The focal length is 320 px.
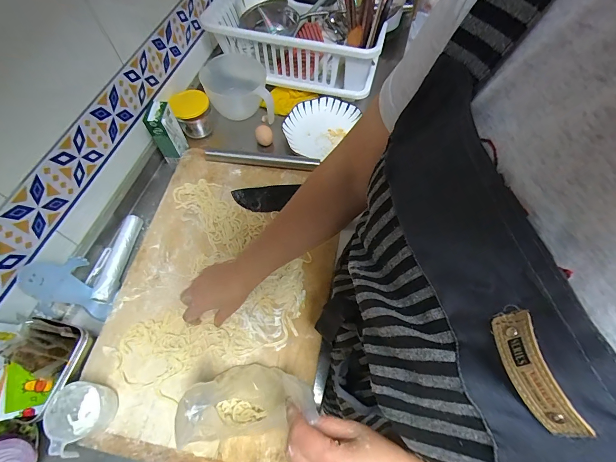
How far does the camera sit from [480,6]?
7.00 inches

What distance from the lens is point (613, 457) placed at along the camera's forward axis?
0.435 feet

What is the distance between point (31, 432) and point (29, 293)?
0.199 meters

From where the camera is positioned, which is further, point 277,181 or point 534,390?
point 277,181

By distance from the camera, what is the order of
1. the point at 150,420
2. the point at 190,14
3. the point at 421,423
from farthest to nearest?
the point at 190,14 → the point at 150,420 → the point at 421,423

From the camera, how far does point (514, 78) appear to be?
0.165m

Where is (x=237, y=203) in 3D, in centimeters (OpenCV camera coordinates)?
(-14.6, -5.7, 65.5)

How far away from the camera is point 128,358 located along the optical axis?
51.4 cm

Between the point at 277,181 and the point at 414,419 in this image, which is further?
the point at 277,181

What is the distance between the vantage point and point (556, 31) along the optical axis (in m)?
0.150

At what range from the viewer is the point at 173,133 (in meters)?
0.672

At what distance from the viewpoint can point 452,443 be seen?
19.5 cm

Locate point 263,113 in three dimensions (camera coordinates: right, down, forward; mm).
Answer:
(-116, -304, 814)

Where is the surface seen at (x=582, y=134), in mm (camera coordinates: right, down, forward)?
(119, -42, 137)

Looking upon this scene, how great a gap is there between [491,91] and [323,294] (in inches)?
18.04

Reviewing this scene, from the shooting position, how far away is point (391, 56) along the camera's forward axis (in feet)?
3.217

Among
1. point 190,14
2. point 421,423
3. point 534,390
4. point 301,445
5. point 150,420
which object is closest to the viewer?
point 534,390

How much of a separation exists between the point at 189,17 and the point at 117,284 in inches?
24.59

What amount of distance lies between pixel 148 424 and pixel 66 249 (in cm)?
33.0

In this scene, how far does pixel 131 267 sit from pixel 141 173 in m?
0.221

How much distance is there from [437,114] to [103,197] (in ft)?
2.084

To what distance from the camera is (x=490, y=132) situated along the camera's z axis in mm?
178
